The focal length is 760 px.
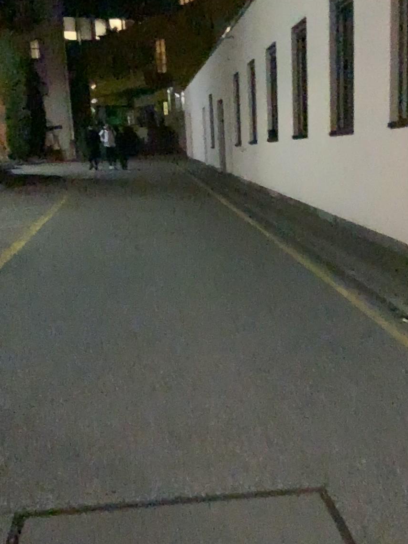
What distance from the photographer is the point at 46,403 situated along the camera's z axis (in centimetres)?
396

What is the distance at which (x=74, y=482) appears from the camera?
10.0ft

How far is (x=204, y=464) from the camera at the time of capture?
10.5 feet

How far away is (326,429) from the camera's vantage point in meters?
3.55

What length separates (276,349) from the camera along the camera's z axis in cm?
479

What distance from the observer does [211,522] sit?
8.90 feet

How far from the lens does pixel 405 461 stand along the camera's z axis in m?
3.16

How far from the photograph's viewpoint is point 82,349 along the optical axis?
489 centimetres

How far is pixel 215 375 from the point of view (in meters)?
4.36
